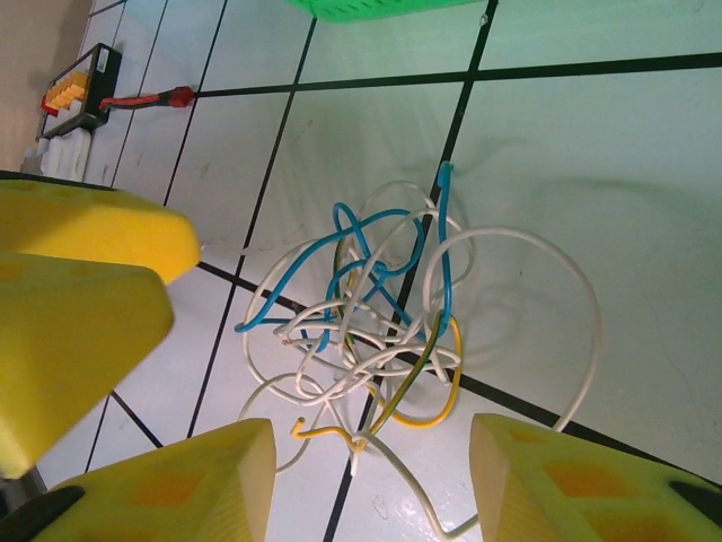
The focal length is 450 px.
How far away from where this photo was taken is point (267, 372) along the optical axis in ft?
0.64

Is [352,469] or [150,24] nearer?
[352,469]

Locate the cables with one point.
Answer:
[384, 328]

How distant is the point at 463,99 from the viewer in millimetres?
157

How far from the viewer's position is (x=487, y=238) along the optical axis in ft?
0.46

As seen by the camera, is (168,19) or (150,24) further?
(150,24)

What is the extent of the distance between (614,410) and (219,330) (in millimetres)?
177

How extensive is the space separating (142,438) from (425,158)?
0.723 feet

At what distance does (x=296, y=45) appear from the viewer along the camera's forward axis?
0.23m

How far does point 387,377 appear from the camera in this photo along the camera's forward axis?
15.5cm

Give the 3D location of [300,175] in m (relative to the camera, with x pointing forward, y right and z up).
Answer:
(0.206, -0.028, 0.046)

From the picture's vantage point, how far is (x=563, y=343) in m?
0.12

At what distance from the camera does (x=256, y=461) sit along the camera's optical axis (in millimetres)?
81

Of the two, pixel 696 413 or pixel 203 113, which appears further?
pixel 203 113

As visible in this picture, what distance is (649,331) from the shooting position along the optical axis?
10.9cm

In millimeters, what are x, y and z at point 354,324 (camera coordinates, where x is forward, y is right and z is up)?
(169, -2, -18)

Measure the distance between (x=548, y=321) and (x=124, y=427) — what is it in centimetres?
25.6

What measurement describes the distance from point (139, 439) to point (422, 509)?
7.46 inches
